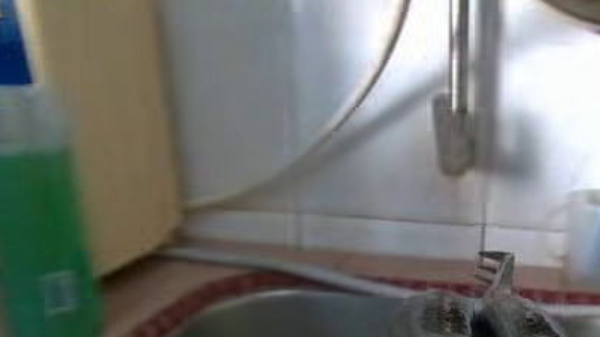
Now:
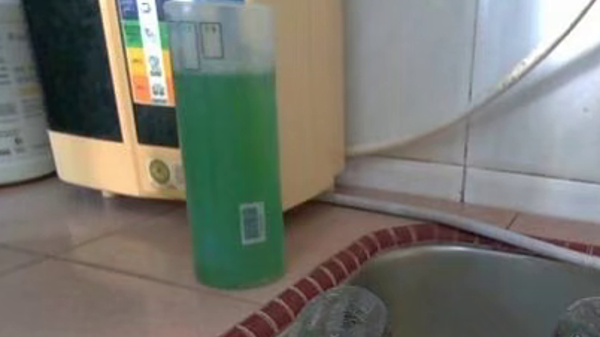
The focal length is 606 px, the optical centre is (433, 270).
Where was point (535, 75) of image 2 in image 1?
[348, 128]
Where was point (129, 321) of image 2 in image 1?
out of view
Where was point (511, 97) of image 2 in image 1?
[331, 148]
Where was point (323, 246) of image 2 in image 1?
[149, 303]
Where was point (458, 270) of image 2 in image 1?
[290, 313]
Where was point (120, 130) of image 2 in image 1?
out of view
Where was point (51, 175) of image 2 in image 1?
out of view
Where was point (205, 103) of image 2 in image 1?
out of view
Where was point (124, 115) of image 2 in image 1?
out of view
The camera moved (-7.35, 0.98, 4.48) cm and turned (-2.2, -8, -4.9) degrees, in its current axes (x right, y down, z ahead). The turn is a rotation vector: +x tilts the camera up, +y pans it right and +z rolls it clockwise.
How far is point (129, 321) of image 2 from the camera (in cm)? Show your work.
In image 1: out of view, so can't triangulate
Depth by eye ≈ 33.7 cm
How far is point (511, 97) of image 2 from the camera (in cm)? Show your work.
In image 1: (331, 148)
Lens distortion: small
With the camera's turn undone = (331, 148) rotated by (2.2, 8, 4.9) degrees = (428, 121)
Parallax in x = 428 − 511 = -83 px
Pixels from centre = 428 − 433 = -5 px
Depth = (focal length × move right − pixels from centre × move ahead) / parallax = (606 × (-7.35) − (-5) × 4.48) / (-83) = (-4454.1 − (-22.4)) / (-83) = -4431.7 / (-83) = 53.4 cm
